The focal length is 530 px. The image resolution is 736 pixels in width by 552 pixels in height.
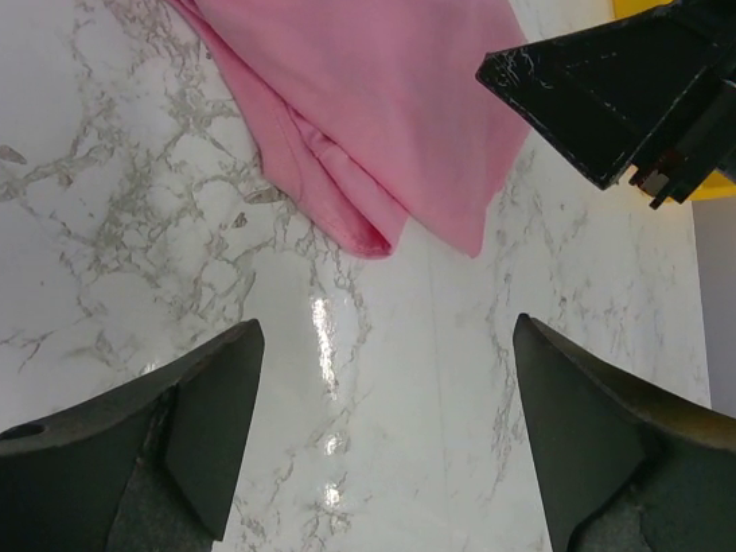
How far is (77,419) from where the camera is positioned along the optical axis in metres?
0.083

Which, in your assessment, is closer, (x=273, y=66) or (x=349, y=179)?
(x=273, y=66)

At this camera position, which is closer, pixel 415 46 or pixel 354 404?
pixel 354 404

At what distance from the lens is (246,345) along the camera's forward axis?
0.136 meters

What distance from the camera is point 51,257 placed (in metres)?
0.202

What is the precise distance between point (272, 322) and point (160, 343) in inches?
2.12

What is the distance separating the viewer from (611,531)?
0.273 ft

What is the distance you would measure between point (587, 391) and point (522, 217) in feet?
1.091

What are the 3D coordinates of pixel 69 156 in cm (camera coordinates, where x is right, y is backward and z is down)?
(-11.6, -20.8, -4.6)

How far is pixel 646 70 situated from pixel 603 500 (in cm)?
16.0

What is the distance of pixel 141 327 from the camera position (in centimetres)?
22.1

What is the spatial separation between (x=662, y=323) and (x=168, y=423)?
1.987 feet

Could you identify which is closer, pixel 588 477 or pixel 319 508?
pixel 588 477

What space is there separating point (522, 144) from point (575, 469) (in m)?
0.327

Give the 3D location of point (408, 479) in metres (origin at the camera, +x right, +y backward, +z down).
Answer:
(0.024, -0.311, 0.120)

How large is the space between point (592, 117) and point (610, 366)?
12.9 centimetres

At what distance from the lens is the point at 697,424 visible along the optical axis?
7.5 cm

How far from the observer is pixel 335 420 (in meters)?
0.280

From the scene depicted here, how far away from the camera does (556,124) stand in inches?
8.22

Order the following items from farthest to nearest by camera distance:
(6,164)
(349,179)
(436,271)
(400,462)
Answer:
1. (436,271)
2. (400,462)
3. (349,179)
4. (6,164)

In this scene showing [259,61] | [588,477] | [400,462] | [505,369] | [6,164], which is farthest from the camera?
[505,369]

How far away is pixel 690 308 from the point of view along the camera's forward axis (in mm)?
639

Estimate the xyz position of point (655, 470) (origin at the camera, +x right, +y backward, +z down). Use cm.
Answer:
(3.8, -6.8, 2.6)
